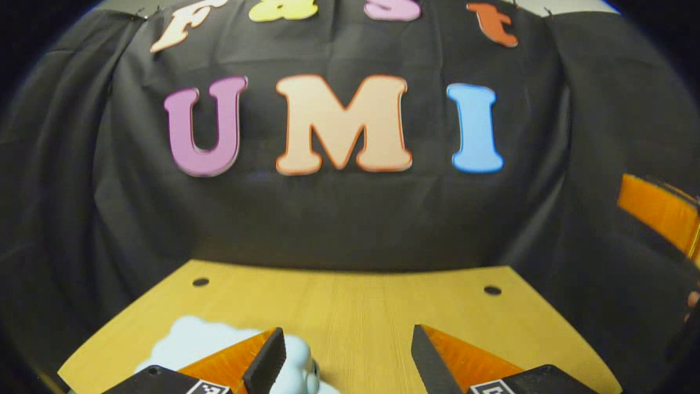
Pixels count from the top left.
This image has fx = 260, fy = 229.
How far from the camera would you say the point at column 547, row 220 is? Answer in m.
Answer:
0.615
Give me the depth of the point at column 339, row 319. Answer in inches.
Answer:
18.9
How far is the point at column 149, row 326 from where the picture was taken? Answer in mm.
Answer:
372
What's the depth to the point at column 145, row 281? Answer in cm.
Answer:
70.7
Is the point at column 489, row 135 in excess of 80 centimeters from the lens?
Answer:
No.
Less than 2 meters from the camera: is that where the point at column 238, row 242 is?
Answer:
Yes.
